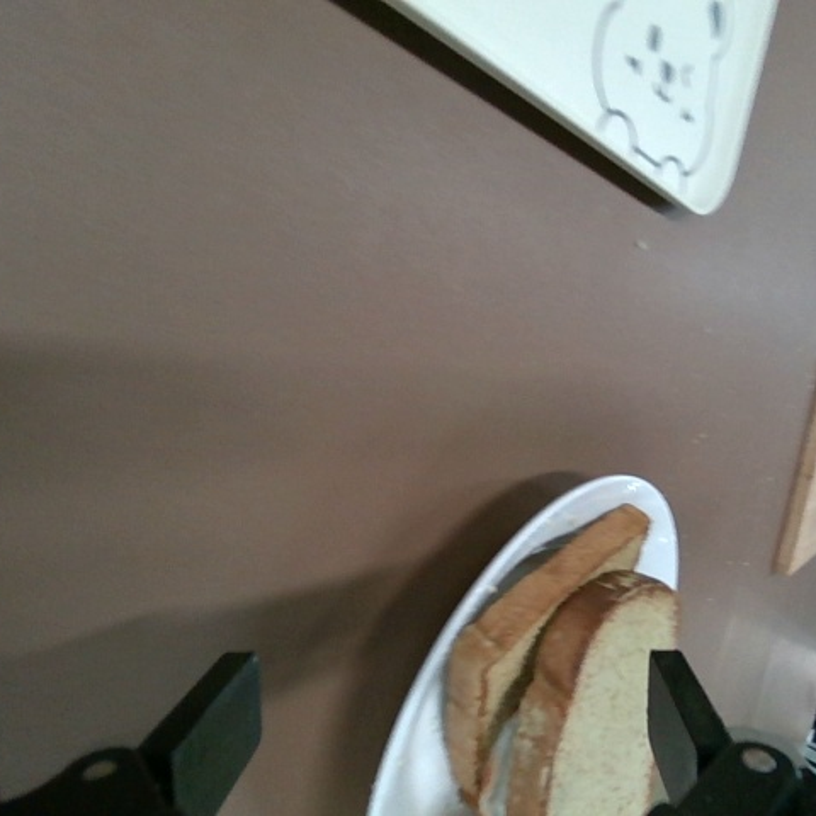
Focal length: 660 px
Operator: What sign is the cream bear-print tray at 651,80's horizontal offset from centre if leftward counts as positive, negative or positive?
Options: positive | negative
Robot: negative
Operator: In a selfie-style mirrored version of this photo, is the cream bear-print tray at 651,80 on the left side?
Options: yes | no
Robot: yes
